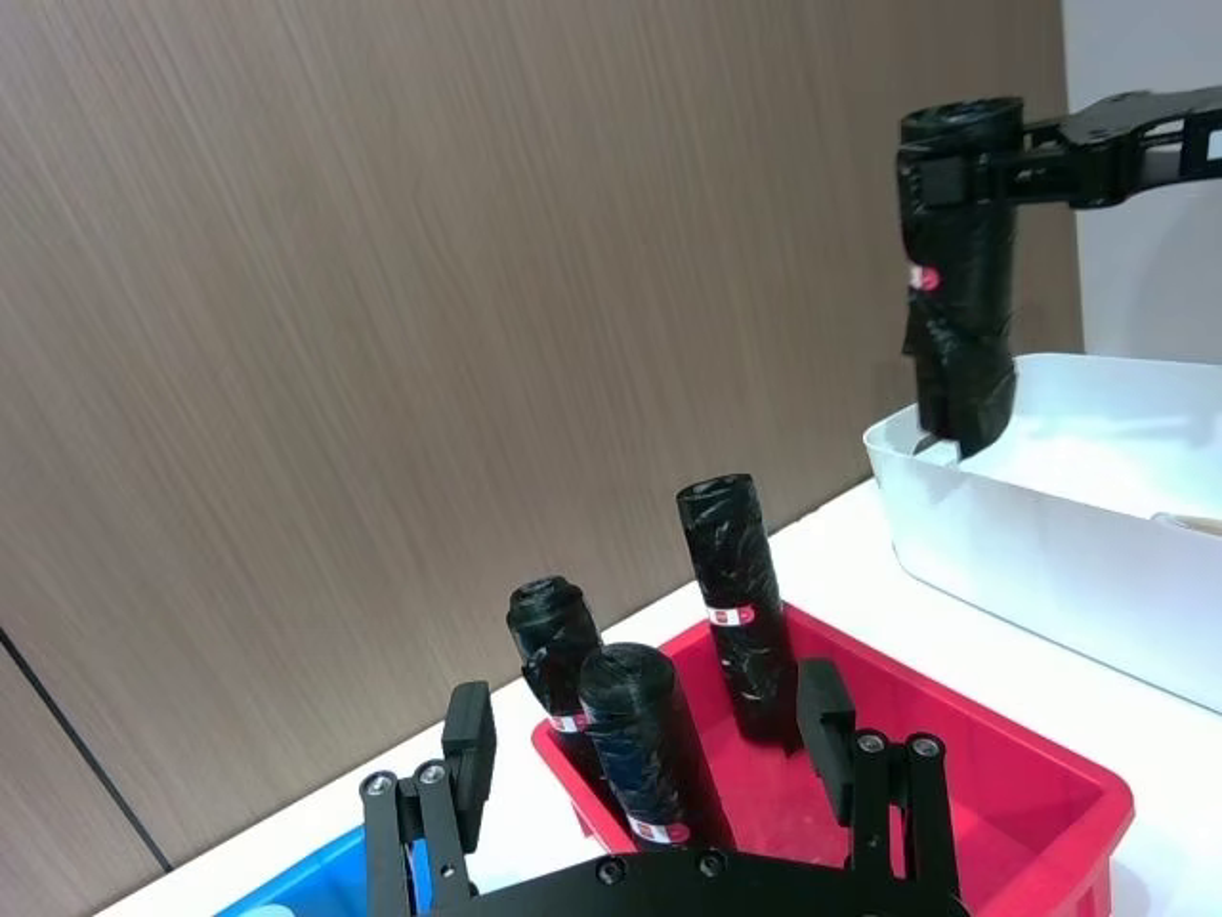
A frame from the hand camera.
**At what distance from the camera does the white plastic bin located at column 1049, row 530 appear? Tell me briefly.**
Roughly 16.8 inches.

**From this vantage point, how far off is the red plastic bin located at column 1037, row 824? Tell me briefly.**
About 12.8 inches.

